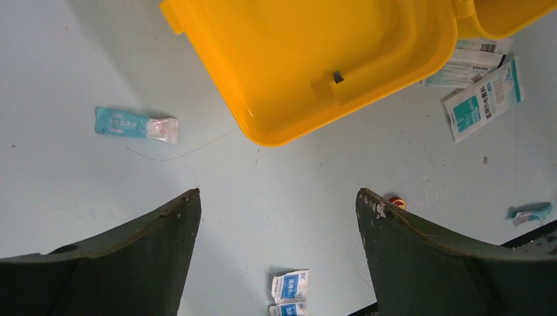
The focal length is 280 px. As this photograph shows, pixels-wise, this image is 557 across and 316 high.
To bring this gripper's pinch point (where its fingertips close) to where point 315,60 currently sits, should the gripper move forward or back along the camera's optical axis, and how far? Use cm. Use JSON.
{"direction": "forward", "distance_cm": 5.9}

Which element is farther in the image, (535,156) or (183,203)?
(535,156)

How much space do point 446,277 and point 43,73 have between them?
1.038 feet

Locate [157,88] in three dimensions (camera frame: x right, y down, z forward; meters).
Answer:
(-0.115, -0.065, 0.263)

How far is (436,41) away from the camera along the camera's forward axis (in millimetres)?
188

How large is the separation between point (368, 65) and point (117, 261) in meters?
0.19

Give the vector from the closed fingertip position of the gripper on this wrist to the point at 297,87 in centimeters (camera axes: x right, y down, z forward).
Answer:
(1.5, -7.3, 6.7)

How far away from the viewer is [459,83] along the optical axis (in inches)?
12.82

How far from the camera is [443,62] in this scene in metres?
0.19

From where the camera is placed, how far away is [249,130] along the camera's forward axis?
211 mm

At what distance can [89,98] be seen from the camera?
25.4 cm

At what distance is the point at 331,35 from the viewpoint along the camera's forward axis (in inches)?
7.95

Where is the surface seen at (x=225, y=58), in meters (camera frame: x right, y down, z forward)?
(-0.040, -0.073, 0.205)

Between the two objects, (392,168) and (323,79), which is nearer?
(323,79)

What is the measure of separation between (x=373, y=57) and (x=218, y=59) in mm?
112

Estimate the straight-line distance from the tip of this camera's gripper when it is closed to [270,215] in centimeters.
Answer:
18.4

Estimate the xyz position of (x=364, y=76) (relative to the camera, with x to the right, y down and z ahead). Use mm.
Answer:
(61, -60, 205)

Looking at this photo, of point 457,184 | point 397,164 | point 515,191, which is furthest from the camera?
point 515,191

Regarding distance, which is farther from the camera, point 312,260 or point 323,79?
point 312,260

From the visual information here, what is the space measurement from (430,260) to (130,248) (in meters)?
0.08

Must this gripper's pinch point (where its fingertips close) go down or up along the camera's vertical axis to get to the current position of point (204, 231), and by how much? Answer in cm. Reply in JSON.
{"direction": "down", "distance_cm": 6.2}

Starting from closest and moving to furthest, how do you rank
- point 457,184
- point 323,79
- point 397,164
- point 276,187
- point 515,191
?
point 323,79
point 276,187
point 397,164
point 457,184
point 515,191

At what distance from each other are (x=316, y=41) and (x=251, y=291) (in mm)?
298

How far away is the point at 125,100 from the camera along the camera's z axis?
260mm

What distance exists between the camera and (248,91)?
0.708ft

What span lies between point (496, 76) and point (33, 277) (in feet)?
1.40

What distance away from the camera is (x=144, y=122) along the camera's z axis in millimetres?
262
